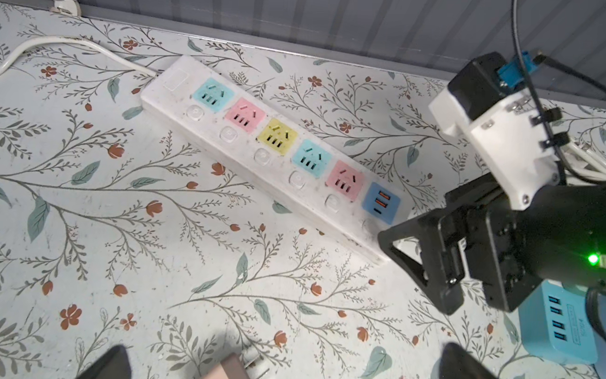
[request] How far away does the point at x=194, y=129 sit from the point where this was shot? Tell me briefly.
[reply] The distance between the lens and the point at x=194, y=129 is 0.311 m.
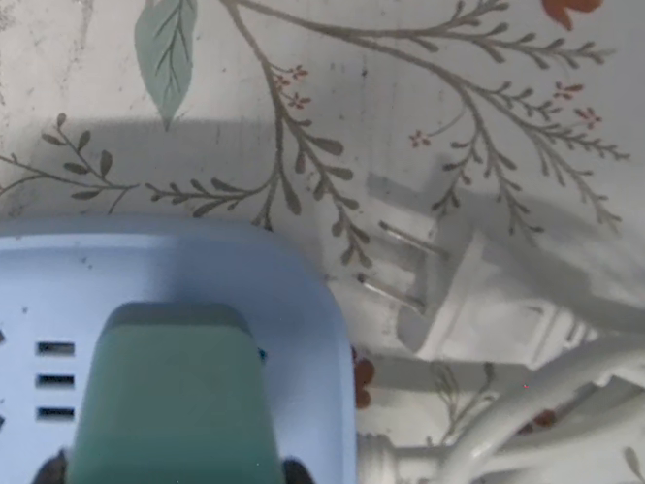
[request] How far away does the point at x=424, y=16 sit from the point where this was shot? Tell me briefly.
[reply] The distance between the lens and the point at x=424, y=16 is 0.163 m.
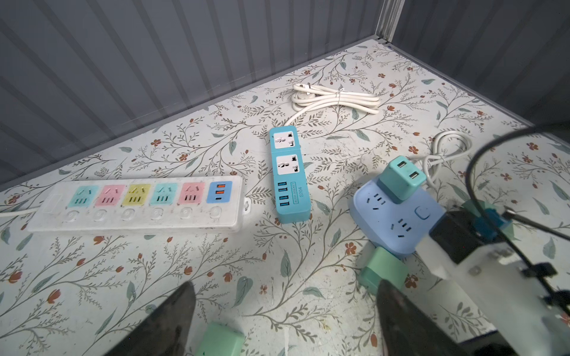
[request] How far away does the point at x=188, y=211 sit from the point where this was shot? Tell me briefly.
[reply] The distance between the lens and the point at x=188, y=211 is 0.278 m.
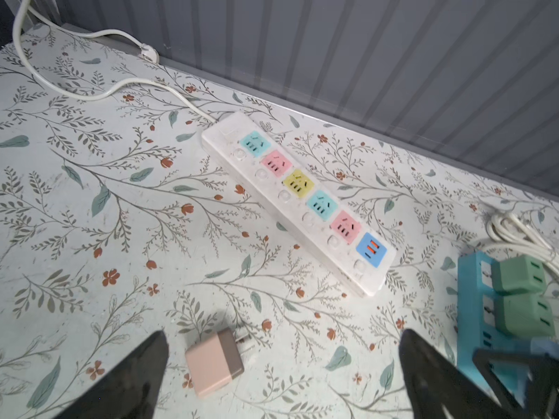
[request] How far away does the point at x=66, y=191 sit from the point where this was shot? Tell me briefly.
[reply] The distance between the lens and the point at x=66, y=191 is 0.283 m.
